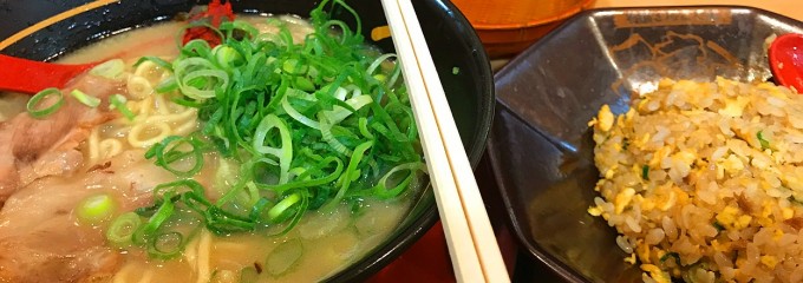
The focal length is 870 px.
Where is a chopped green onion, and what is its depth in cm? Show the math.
Position in the image: (176, 155)
Edge pixels: (145, 152), (202, 158)
Span in pixels = sqrt((202 - 145)^2 + (158 - 152)^2) = 57 px
Real span ≈ 1.7 cm
Distance from the camera = focal length * real span / span in pixels = 870 * 1.7 / 57 = 25.9 cm
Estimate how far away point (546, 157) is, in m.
0.327
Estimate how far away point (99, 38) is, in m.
0.319
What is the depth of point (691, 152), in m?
0.312
